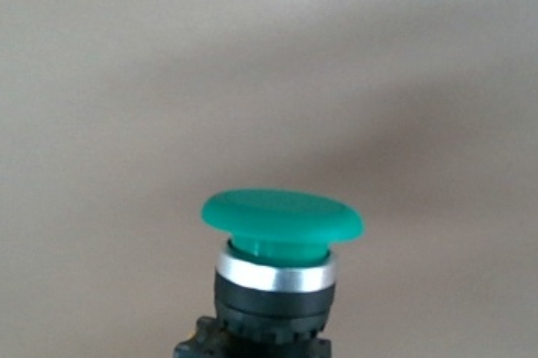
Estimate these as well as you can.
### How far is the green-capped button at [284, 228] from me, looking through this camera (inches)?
Around 5 in

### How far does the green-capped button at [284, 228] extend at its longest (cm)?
Around 4 cm

